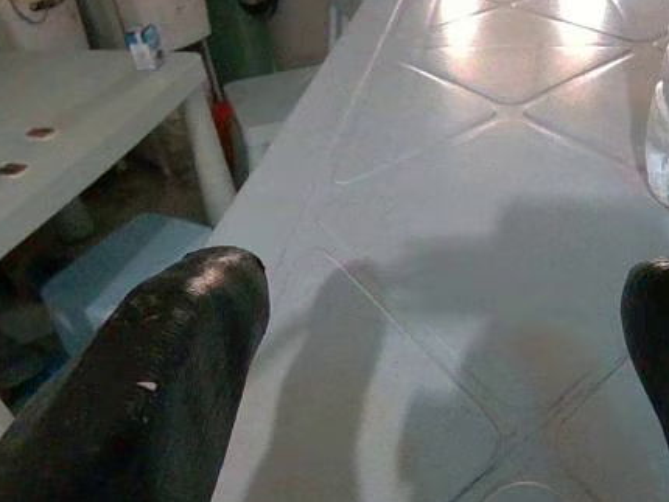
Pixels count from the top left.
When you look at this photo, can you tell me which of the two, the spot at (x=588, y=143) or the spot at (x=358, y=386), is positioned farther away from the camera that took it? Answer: The spot at (x=588, y=143).
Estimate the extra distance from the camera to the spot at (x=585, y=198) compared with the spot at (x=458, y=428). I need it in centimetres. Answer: 6 cm.
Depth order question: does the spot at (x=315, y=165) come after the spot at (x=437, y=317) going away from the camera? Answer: Yes.
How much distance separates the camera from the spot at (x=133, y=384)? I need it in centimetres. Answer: 7 cm.
